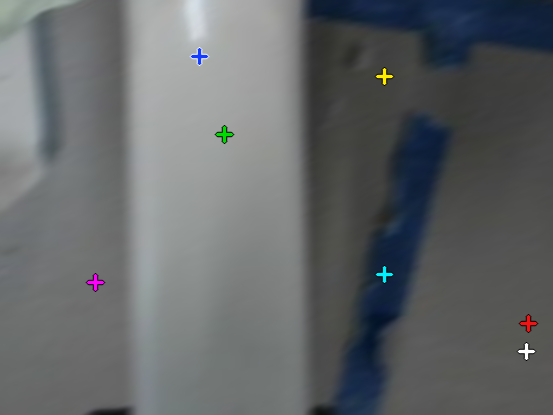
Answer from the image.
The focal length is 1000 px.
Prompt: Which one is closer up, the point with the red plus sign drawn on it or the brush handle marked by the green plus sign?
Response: brush handle marked by the green plus sign

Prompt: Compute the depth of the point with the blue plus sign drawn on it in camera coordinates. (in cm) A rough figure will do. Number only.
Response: 12

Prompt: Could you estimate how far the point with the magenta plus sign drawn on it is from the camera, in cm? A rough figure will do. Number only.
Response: 21

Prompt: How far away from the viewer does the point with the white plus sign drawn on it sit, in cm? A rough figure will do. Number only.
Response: 23

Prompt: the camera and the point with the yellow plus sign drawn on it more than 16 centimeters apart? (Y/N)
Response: Y

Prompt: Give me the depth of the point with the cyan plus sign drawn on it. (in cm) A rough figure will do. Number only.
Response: 22

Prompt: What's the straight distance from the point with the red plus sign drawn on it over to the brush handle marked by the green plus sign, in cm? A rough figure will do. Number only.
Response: 12

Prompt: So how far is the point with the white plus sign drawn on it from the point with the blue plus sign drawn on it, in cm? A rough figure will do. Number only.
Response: 13

